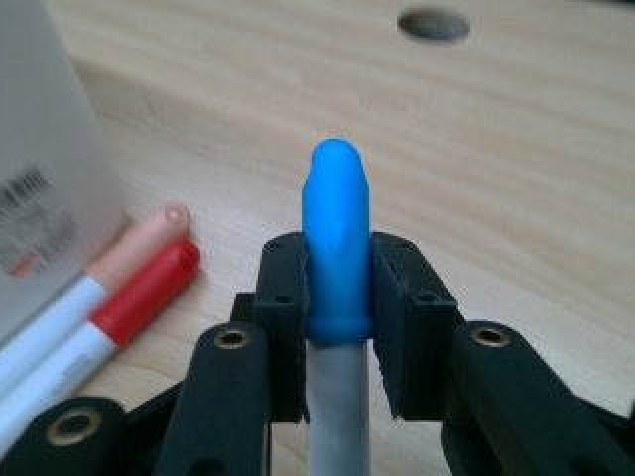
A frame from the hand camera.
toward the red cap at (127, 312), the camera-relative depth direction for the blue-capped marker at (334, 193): farther
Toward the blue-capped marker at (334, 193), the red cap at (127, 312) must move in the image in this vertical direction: up.
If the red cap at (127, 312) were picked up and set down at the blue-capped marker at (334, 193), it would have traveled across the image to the right.
